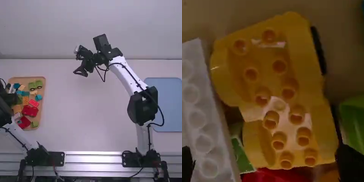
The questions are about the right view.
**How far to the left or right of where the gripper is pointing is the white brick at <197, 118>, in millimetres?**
Left by 44 mm

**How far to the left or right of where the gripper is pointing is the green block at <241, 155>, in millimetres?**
Left by 16 mm

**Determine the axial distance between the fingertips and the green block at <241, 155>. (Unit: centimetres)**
1.6 cm

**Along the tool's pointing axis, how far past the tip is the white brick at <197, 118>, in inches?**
1.0 in

